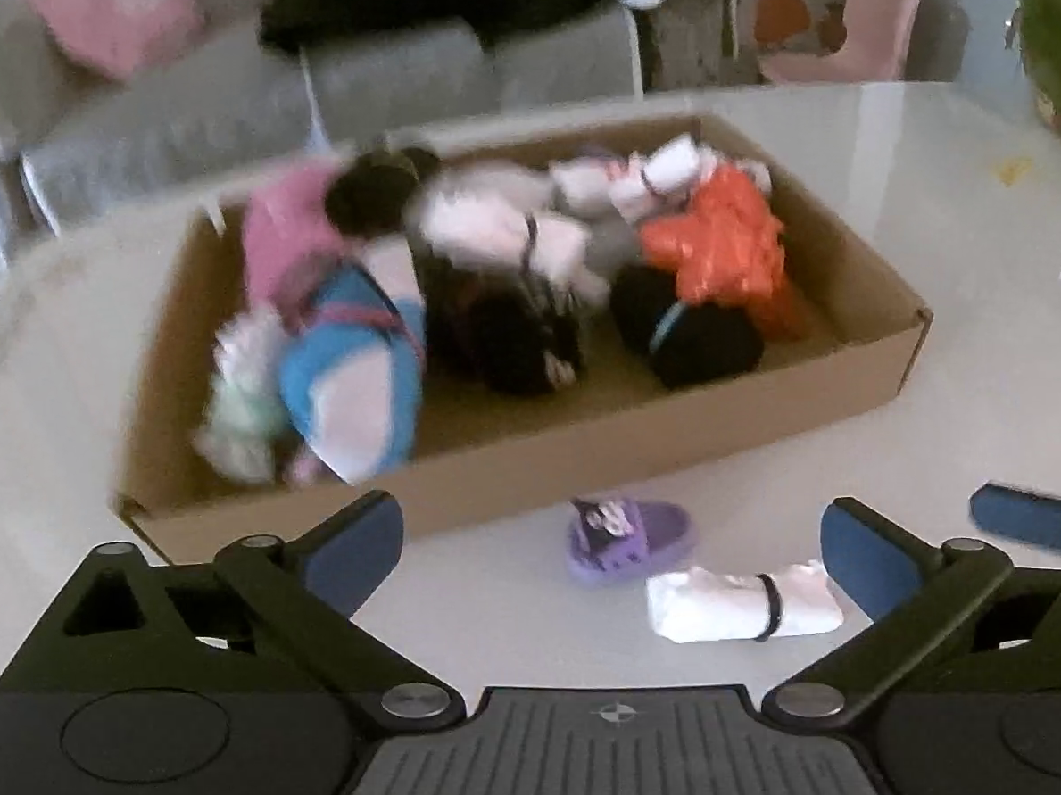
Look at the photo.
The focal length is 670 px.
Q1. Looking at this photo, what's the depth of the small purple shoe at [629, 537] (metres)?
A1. About 0.214 metres from the camera.

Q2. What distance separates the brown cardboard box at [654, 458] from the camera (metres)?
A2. It's 0.245 metres away.

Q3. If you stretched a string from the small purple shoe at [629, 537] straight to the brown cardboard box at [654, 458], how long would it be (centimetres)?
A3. Looks like 3.9 centimetres.

